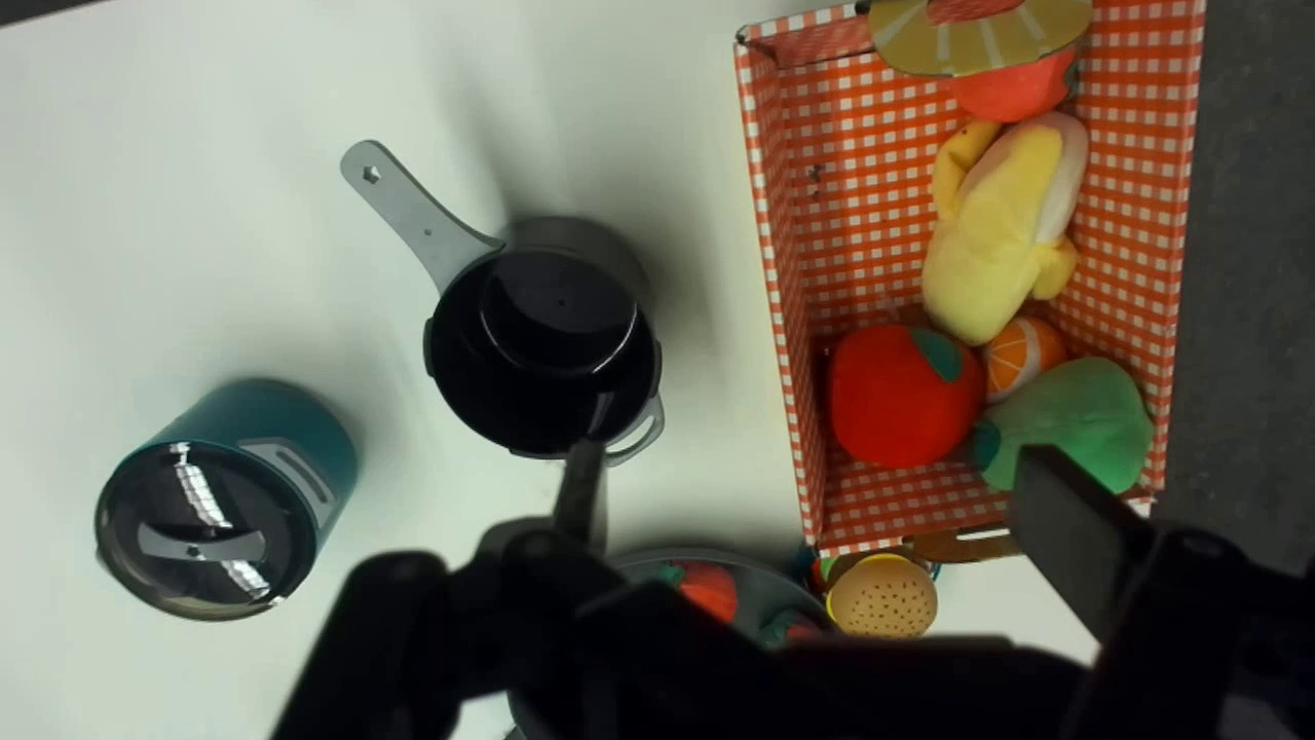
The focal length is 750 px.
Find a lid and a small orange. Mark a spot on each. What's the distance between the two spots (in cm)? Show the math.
Lid: pixel (202, 517), depth ~ 40.4 cm
Small orange: pixel (1024, 350), depth ~ 40.5 cm
Difference across the image ~ 44.9 cm
Depth difference = 40.5 - 40.4 = 0.1 cm
Distance = sqrt(difference across the image**2 + depth difference**2) = sqrt(44.9**2 + 0.1**2) = 44.9 cm
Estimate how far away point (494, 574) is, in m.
0.114
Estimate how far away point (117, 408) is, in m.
0.479
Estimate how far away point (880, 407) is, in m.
0.388
